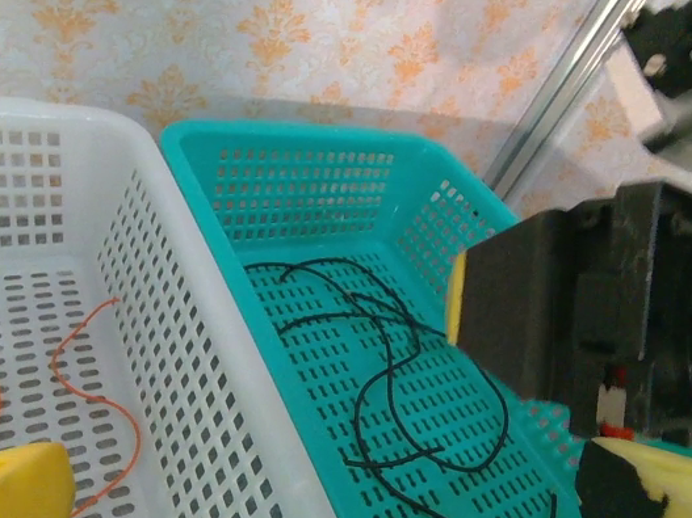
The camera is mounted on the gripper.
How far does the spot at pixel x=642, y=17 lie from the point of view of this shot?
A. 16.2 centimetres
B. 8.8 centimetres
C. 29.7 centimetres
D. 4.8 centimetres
A
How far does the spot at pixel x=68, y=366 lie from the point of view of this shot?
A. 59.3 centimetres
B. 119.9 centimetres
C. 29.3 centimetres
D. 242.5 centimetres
C
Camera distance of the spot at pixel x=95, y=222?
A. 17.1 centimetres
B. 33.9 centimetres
B
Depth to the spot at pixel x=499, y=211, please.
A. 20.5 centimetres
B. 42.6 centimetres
B
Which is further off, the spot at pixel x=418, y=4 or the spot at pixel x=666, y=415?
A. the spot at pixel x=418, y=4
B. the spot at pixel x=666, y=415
A
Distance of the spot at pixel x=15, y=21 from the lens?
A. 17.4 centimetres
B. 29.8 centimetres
B
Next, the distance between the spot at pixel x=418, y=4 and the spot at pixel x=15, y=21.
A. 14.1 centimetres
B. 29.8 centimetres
B
